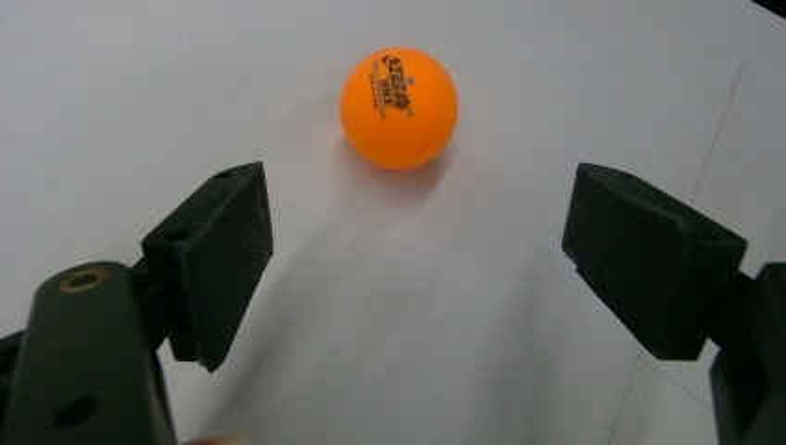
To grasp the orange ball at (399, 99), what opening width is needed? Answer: My estimate is 37 millimeters.
